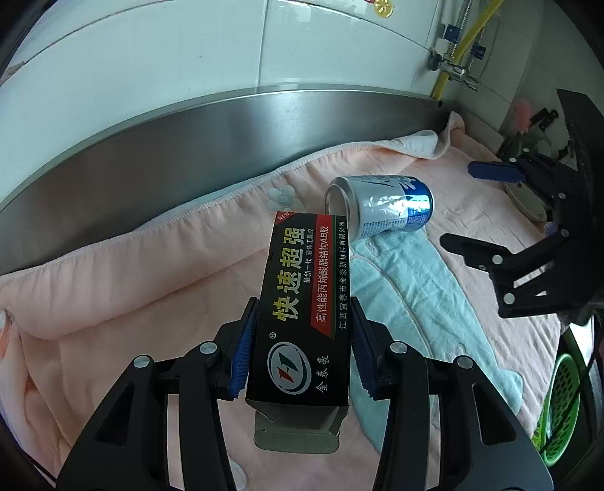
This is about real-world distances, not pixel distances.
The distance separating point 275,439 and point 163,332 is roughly 12 centimeters.
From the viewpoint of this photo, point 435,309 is 20 centimeters away.
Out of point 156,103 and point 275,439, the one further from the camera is point 156,103.
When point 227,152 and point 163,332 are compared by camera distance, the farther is point 227,152.
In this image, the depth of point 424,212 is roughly 22 centimeters.
